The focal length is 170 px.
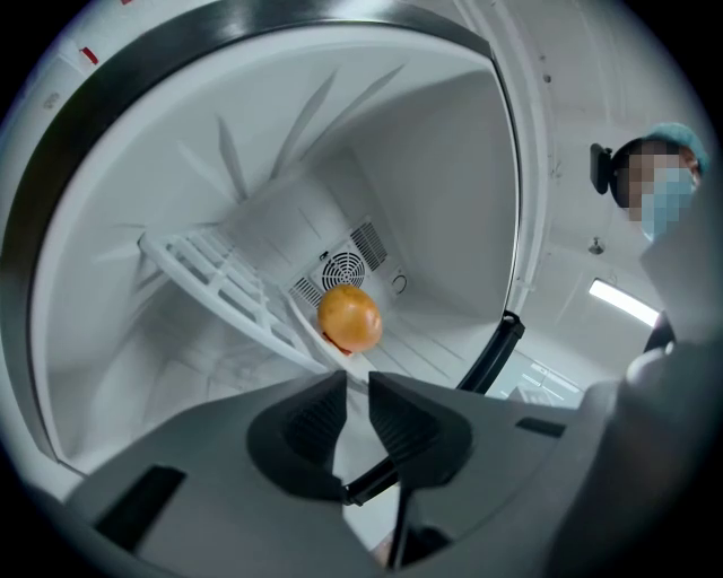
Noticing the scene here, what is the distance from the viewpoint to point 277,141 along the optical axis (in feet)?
0.222

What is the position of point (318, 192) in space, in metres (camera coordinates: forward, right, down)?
(0.218, -0.061, -0.136)

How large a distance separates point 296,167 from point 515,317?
0.438 m

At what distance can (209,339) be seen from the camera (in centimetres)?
19.6

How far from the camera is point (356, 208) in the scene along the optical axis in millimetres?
259

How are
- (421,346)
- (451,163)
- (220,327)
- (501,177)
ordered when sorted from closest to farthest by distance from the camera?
(501,177), (451,163), (220,327), (421,346)

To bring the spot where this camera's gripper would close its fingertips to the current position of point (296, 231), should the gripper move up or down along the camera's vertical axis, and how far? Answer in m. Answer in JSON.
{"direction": "up", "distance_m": 0.133}

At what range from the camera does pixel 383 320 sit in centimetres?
39.3

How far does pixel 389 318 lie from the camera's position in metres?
0.392

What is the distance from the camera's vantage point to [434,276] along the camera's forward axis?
324 millimetres

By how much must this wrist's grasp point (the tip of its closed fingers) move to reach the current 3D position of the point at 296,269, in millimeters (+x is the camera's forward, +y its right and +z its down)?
(133, -104, -83)

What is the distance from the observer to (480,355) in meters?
0.258

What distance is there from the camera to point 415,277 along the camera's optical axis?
0.376 meters

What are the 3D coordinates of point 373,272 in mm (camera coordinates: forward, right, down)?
(326, 23, -31)

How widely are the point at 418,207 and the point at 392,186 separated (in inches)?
1.96

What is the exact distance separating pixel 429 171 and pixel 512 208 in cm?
10.1

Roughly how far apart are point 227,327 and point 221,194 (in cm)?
20.6

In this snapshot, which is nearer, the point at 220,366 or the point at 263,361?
the point at 220,366

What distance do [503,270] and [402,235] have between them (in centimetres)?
17.7

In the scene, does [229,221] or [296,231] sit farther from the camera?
[296,231]

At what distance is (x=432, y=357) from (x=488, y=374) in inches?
4.23

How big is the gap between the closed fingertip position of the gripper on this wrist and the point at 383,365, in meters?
0.242

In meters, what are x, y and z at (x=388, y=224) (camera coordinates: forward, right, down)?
(0.301, 0.049, -0.120)

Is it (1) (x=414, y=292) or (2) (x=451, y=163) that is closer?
(2) (x=451, y=163)

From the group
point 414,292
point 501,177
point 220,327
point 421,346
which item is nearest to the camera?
point 501,177

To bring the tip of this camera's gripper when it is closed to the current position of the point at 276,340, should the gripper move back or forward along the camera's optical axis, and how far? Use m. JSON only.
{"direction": "back", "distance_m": 0.029}

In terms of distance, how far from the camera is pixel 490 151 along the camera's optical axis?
10.8 centimetres
